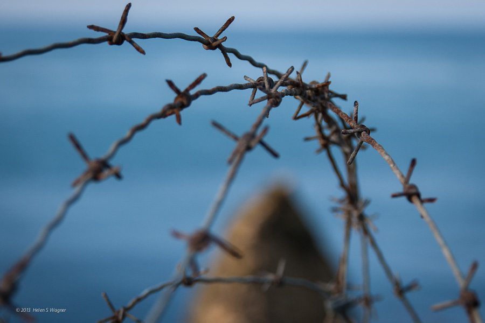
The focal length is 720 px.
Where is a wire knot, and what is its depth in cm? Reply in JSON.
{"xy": [118, 33], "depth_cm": 35.8}
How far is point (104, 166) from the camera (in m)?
0.310
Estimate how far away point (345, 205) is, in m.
0.511
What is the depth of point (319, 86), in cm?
42.8
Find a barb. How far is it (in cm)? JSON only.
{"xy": [182, 97], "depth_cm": 35.7}
